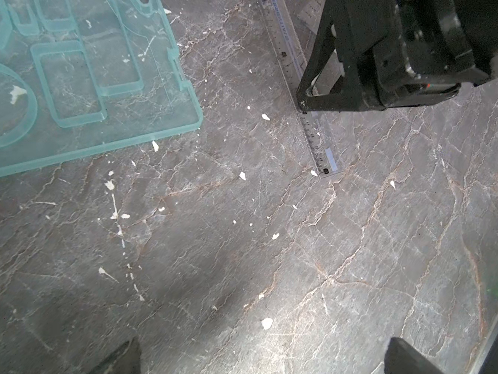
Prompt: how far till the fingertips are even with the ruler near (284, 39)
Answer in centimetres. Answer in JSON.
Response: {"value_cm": 19.8}

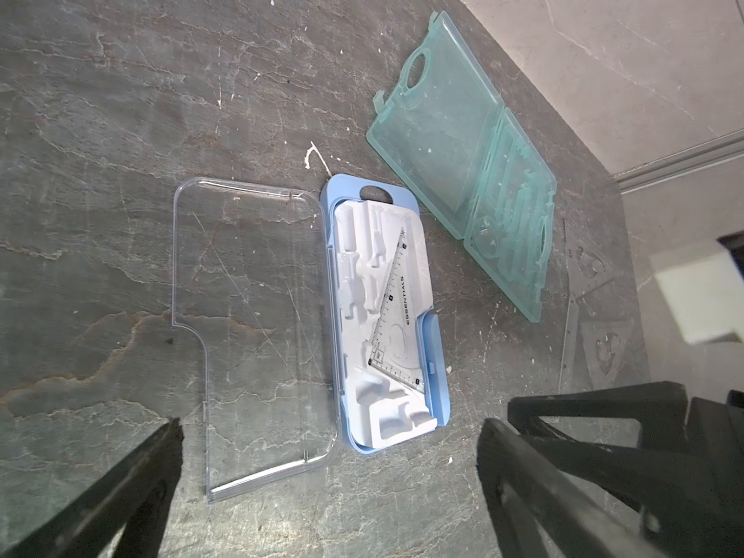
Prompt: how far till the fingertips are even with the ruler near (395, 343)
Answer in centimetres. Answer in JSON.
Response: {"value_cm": 13.3}

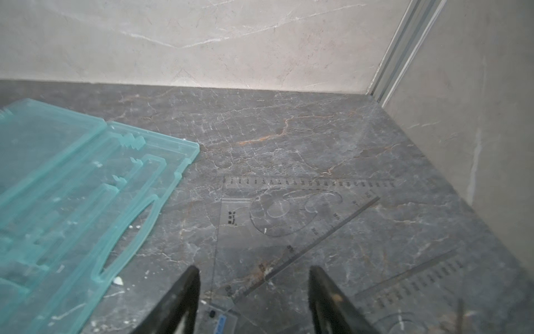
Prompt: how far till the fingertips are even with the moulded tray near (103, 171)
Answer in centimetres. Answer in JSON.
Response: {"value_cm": 13.8}

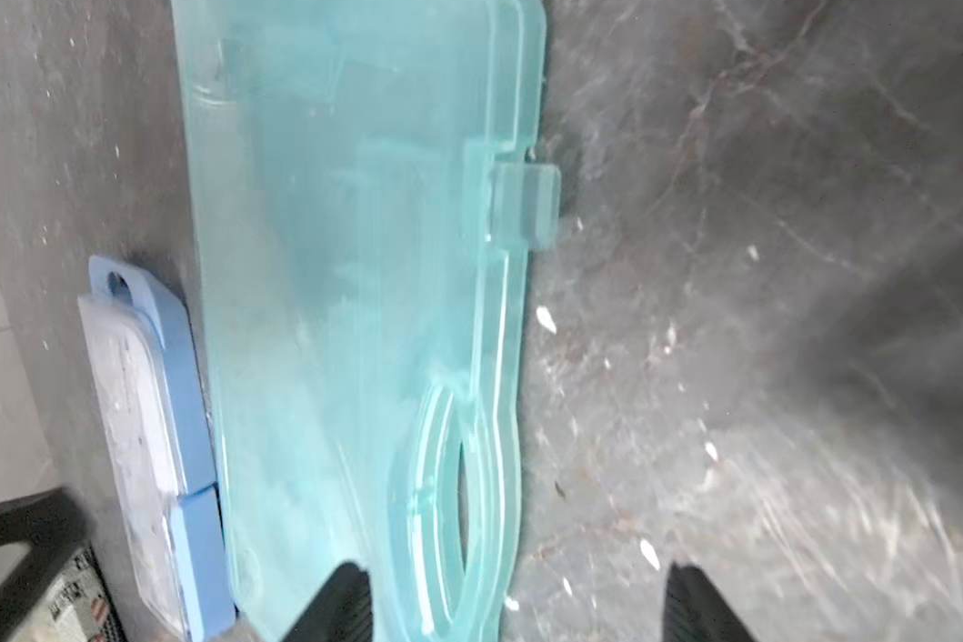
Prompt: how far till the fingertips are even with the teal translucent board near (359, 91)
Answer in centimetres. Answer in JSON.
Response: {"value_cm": 11.3}

